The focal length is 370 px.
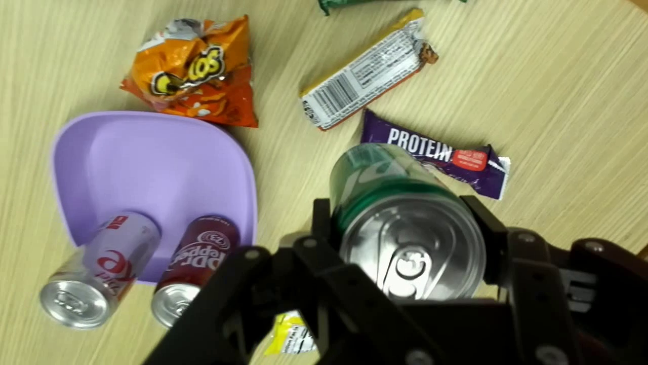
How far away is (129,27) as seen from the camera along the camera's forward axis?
315 mm

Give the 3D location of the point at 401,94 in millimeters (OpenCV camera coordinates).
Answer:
(68, -81, 338)

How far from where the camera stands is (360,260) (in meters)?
0.139

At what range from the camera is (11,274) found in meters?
0.422

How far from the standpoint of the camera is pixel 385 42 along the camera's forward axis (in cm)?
30.0

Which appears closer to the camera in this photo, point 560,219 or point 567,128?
point 567,128

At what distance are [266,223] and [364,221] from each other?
27.2 centimetres

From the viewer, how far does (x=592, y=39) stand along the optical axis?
12.47 inches

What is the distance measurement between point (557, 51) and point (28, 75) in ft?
1.531

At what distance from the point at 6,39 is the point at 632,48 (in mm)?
537

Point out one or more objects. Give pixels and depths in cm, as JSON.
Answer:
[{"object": "Dr Pepper can", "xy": [201, 249], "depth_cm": 33.6}, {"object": "purple plate", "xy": [152, 167], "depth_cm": 36.7}]

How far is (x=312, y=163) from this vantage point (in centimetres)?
36.5

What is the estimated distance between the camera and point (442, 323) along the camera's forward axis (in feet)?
0.293

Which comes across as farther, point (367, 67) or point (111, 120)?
point (111, 120)

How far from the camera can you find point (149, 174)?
37.0 centimetres

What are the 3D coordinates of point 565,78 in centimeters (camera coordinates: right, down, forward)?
(21.2, -9.3, 33.0)

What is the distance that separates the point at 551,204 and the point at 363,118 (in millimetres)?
217

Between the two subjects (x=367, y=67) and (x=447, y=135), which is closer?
(x=367, y=67)
